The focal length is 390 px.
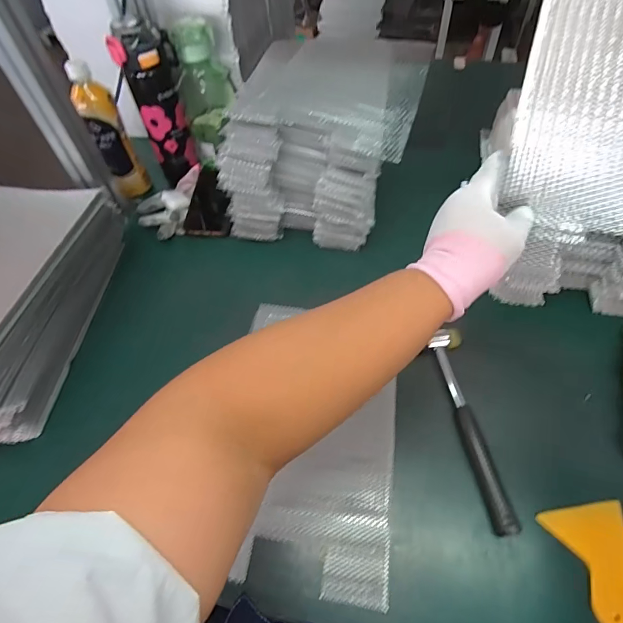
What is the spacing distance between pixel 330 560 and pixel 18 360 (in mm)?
403

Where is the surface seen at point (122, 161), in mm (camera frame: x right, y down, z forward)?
(-331, -264, 681)

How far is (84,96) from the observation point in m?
0.607

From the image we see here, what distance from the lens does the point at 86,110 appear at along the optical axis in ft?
2.006

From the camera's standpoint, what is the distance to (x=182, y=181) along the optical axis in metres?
0.726

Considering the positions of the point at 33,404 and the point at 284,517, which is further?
the point at 33,404

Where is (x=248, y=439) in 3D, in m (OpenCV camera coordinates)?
(-0.037, 0.076, 0.226)

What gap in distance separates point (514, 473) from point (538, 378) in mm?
127

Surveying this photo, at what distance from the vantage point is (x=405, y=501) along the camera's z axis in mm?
406

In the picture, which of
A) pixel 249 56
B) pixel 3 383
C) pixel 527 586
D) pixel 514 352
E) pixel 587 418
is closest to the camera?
pixel 527 586

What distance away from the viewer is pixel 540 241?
468mm

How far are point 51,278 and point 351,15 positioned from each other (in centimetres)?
229.7

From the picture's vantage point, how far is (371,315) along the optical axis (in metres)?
0.280

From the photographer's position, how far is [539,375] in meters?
0.509

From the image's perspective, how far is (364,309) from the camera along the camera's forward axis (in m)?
0.281

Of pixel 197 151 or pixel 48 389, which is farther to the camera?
pixel 197 151

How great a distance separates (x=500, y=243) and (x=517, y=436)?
1.062 feet

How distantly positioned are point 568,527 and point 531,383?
17.9 centimetres

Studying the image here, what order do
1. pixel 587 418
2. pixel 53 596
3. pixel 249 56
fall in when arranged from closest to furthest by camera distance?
1. pixel 53 596
2. pixel 587 418
3. pixel 249 56

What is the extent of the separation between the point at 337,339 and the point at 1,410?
0.394 m

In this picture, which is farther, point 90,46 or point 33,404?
point 90,46

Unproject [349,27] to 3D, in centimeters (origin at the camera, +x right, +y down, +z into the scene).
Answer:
(21.0, -155.1, 212.2)

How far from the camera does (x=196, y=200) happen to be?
80.9 centimetres
